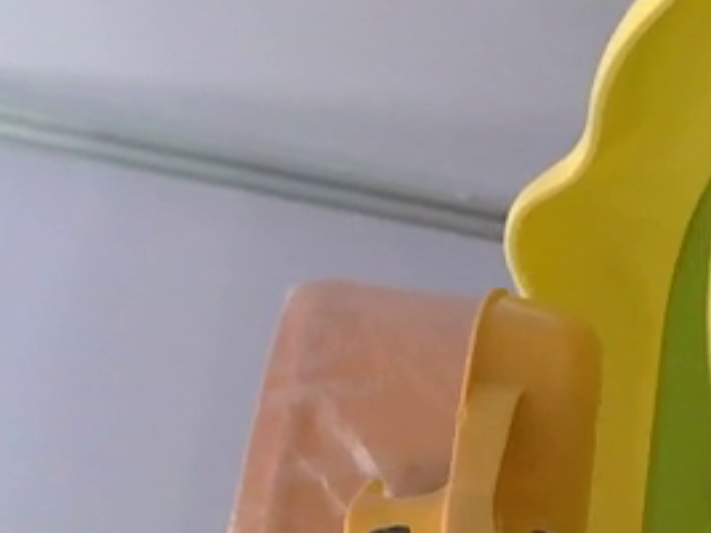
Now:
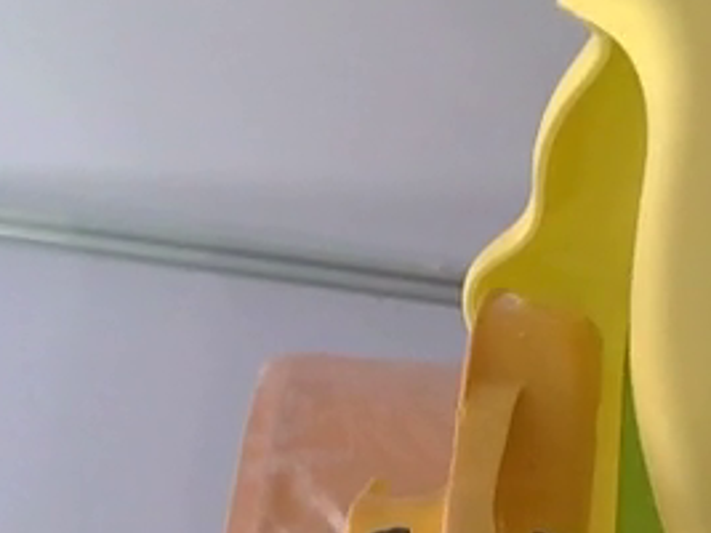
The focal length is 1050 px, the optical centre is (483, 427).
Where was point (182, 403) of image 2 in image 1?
[198, 320]
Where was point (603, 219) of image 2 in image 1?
[658, 158]
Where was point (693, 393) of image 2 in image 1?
out of view
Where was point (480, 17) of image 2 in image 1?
out of view
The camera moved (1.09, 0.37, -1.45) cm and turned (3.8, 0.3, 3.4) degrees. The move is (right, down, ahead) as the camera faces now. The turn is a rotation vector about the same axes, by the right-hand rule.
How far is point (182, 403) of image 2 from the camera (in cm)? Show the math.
Match in image 1: (198, 320)
Lens distortion: small
Without the rotation = (198, 320) rotated by (-3.8, -0.3, -3.4) degrees = (189, 407)
Shift in x = 189 - 182 = 7 px, too small to triangulate
Depth by eye ≈ 100.5 cm
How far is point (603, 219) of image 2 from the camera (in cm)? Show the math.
Match in image 1: (658, 158)
Lens distortion: small
Without the rotation = (658, 158) rotated by (-3.8, -0.3, -3.4) degrees = (636, 222)
Shift in x = 636 - 603 = 33 px
Pixels from centre = 636 - 483 = 153 px
Depth = (focal length · move right - pixels from centre · move ahead) / shift = (1050 · 1.09 - 153 · (-1.45)) / 33 = (1144.5 - (-221.85)) / 33 = 1366.35 / 33 = 41.4 cm
